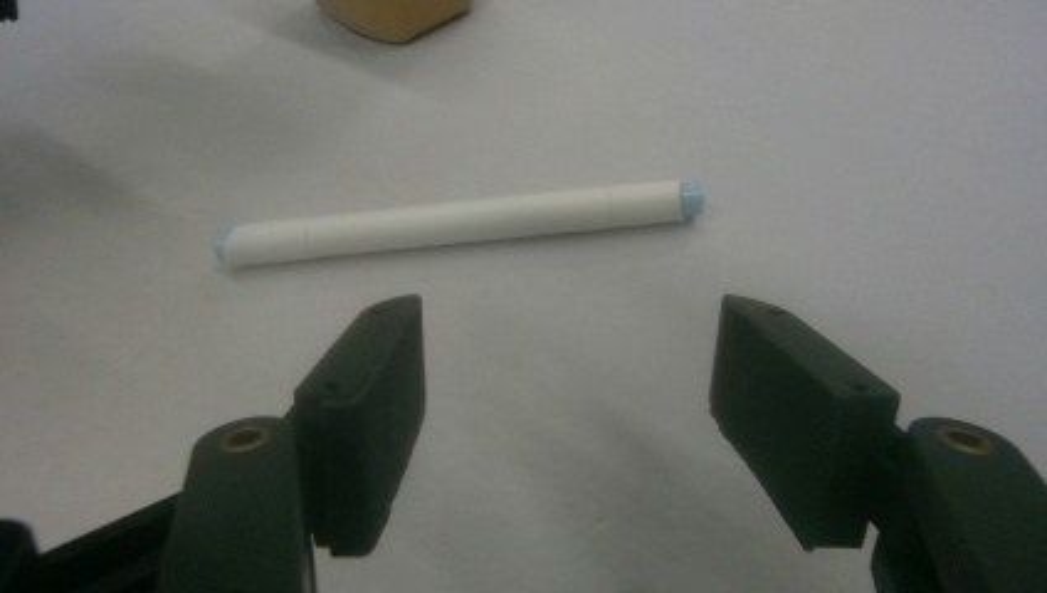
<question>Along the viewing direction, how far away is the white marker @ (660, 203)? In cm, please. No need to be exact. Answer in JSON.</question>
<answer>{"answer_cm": 17}</answer>
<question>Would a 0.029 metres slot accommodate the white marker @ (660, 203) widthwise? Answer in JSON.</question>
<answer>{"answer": true}</answer>
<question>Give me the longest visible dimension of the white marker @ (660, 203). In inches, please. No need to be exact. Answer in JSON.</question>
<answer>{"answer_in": 6}</answer>
